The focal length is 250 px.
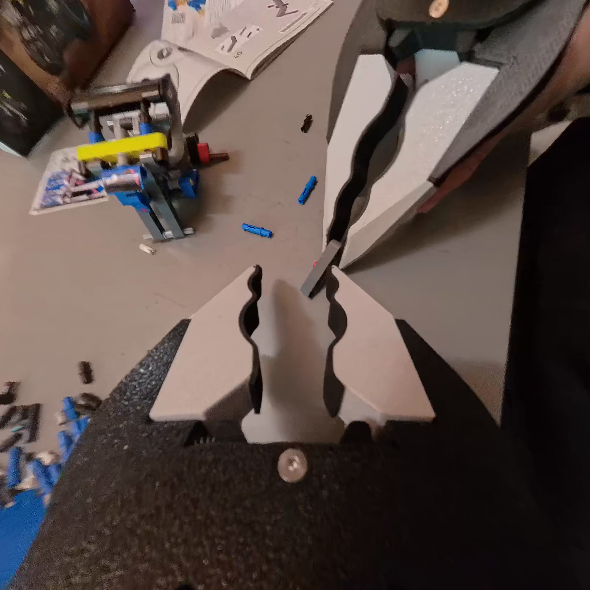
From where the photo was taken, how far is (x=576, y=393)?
0.363 feet

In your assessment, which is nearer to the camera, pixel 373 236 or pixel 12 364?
pixel 373 236

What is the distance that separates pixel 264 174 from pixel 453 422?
0.21 m

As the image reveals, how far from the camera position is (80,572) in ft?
0.12

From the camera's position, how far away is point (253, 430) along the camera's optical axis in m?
0.14

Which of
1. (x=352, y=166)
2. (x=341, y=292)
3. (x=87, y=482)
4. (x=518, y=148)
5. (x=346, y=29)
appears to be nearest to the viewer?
(x=87, y=482)

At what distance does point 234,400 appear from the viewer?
0.221ft

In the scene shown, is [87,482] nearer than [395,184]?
Yes

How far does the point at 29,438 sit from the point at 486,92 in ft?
1.00

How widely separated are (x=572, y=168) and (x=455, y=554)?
0.717ft

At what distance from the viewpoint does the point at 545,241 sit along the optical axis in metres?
0.14

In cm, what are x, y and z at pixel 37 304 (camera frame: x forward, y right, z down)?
(20.2, -21.1, 0.7)

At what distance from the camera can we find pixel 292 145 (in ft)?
0.69

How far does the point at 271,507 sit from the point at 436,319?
0.13 meters

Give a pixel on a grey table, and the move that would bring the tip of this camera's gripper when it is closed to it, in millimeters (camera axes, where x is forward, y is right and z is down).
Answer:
(96,303), offset (39, -154, 21)

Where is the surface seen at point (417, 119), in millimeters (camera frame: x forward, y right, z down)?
(109, 54, -77)

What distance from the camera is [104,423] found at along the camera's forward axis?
60 mm

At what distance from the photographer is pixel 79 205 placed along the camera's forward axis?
0.763 feet
